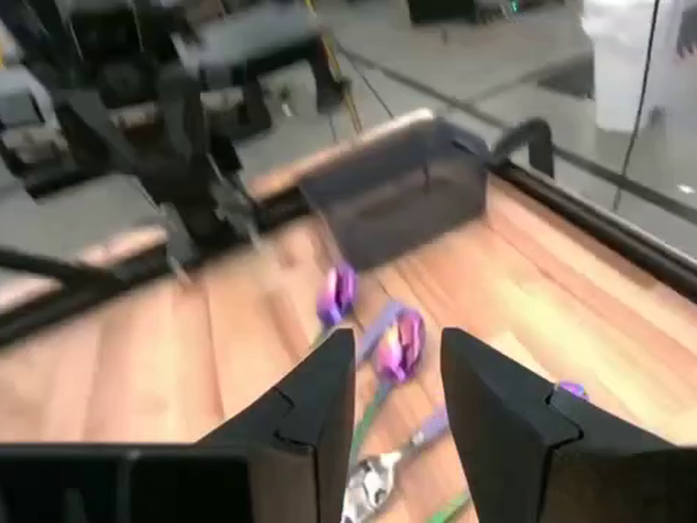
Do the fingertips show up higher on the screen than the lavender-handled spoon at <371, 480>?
Yes.

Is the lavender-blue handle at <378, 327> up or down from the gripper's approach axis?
Down.

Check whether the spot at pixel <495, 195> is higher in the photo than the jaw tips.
Yes.

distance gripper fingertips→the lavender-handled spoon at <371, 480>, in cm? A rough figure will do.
25 centimetres.

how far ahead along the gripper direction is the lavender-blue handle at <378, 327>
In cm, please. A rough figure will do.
30 centimetres.

